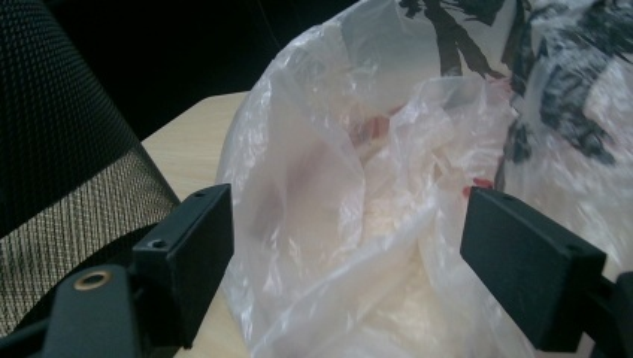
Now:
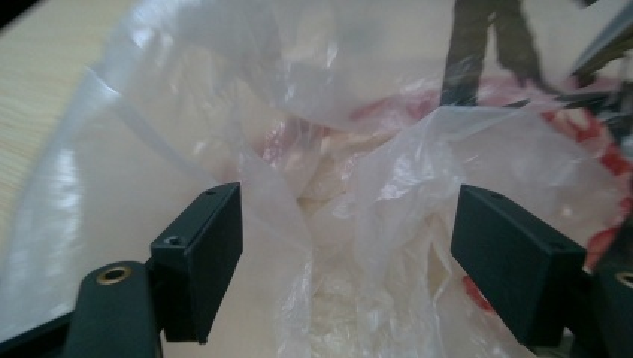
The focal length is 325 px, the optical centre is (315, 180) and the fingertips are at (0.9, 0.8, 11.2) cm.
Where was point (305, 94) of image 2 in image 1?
[361, 89]
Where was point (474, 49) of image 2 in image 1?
[454, 63]
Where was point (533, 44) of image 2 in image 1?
[481, 52]
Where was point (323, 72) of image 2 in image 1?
[371, 77]
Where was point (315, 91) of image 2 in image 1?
[367, 87]
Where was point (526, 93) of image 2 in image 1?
[487, 80]
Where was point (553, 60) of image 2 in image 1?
[492, 58]
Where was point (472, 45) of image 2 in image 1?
[452, 61]
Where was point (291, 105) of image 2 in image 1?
[354, 95]
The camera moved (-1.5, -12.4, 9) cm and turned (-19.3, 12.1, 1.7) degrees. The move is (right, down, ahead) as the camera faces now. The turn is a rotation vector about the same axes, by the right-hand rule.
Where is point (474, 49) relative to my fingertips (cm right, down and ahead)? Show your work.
Match in image 1: (454, 63)
Lens distortion: small
Without the rotation = (454, 63) rotated by (19.3, -12.1, -1.7) degrees = (392, -73)
Parallax in y = -73 - 49 = -122 px
Pixels from centre = -73 - 180 = -253 px
Depth = (focal length * move down - pixels from centre * move ahead) / parallax = (325 * (-12.4) - (-253) * 9) / (-122) = (-4030 - (-2277)) / (-122) = -1753 / (-122) = 14.4 cm
Right of the camera = (x - centre x) * depth / focal length = (474 - 315) * 14.4 / 325 = 7.0 cm
Down from the camera = (y - centre y) * depth / focal length = (49 - 180) * 14.4 / 325 = -5.8 cm
Offset = (right, down, depth) - fingertips = (7.0, -5.8, 14.4) - (0.9, 0.8, 11.2) = (6.1, -6.6, 3.2) cm
Between the fingers? no
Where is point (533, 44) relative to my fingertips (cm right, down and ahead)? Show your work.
Match in image 1: (481, 52)
Lens distortion: small
Without the rotation = (481, 52) rotated by (19.3, -12.1, -1.7) degrees = (421, -85)
Parallax in y = -85 - 44 = -129 px
Pixels from centre = -85 - 180 = -265 px
Depth = (focal length * move down - pixels from centre * move ahead) / parallax = (325 * (-12.4) - (-265) * 9) / (-129) = (-4030 - (-2385)) / (-129) = -1645 / (-129) = 12.8 cm
Right of the camera = (x - centre x) * depth / focal length = (533 - 315) * 12.8 / 325 = 8.6 cm
Down from the camera = (y - centre y) * depth / focal length = (44 - 180) * 12.8 / 325 = -5.4 cm
Offset = (right, down, depth) - fingertips = (8.6, -5.4, 12.8) - (0.9, 0.8, 11.2) = (7.7, -6.2, 1.6) cm
Between the fingers? no
